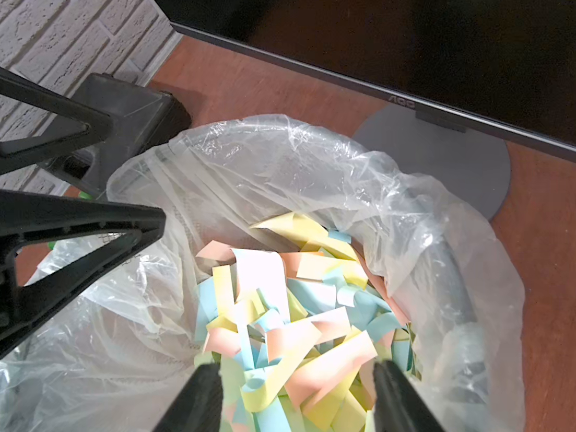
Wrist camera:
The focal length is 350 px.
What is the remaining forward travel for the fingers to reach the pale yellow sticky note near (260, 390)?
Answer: 0.09 m more.
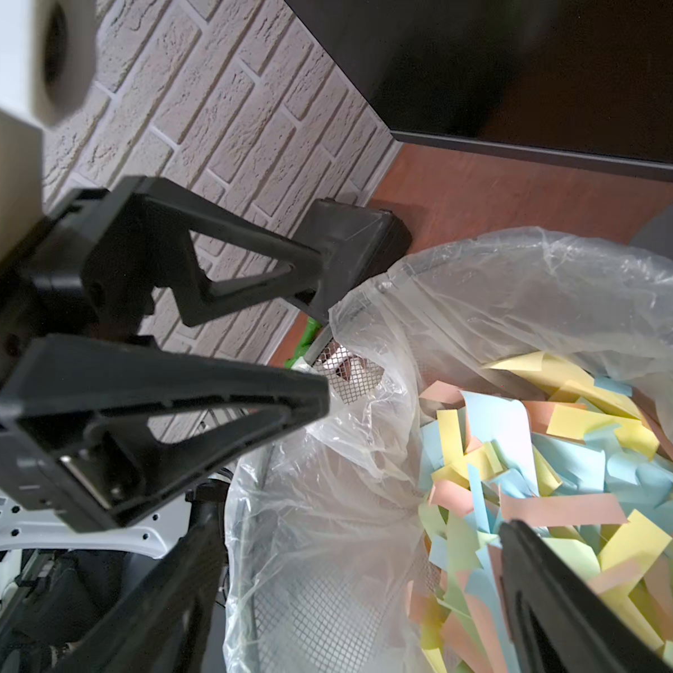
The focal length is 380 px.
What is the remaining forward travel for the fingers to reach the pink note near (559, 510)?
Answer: 0.09 m more.
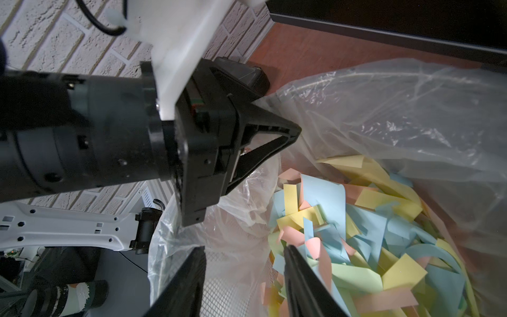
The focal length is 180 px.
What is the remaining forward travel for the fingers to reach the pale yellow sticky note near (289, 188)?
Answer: 0.13 m more.
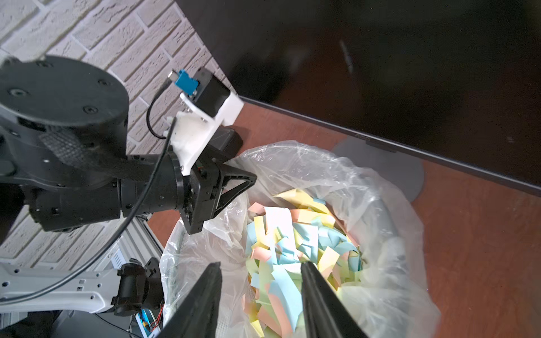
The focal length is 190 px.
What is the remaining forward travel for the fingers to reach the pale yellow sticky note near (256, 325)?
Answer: 0.08 m more.
